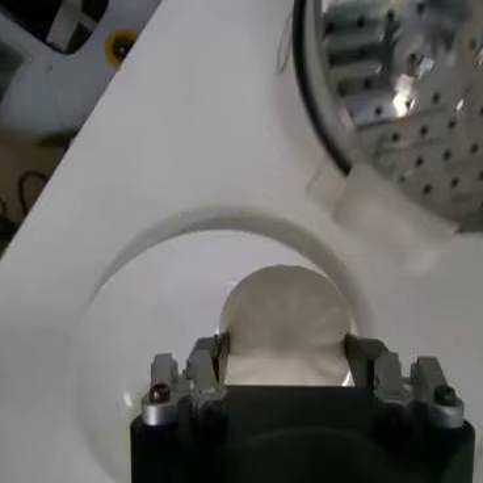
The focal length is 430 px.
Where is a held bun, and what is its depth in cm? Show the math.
Position in the image: (285, 327)
Edge pixels: (219, 325), (351, 325)
Apparent span = 351 - 219 = 132 px
Actual span ≈ 7.1 cm
Distance = focal length · actual span / apparent span = 430 · 7.1 / 132 = 23.1 cm
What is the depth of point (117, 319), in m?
0.46
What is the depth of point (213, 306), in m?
0.47
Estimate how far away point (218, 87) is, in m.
0.46
